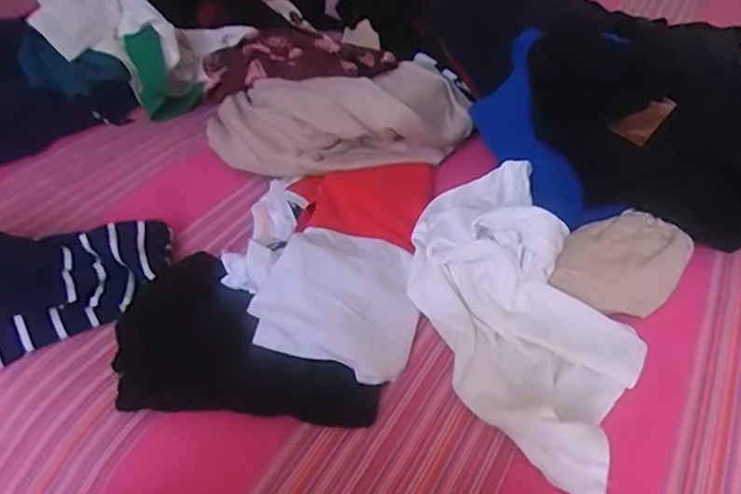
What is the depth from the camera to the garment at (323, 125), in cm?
79.8
